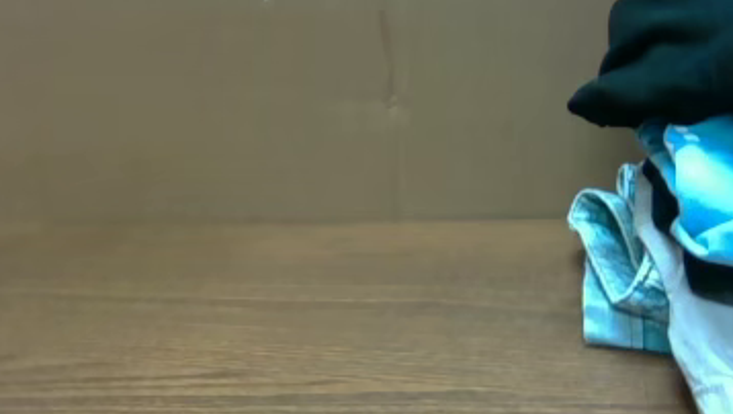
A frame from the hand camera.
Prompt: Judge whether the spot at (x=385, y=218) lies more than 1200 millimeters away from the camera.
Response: Nope.

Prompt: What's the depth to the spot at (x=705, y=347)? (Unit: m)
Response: 0.343 meters.

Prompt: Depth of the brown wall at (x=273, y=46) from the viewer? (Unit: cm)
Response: 59.4 centimeters.

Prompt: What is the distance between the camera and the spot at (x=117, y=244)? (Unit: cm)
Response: 66.3 centimeters.

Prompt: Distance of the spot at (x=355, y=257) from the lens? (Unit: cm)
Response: 58.0 centimeters.

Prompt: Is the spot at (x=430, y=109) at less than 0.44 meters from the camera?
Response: Nope.

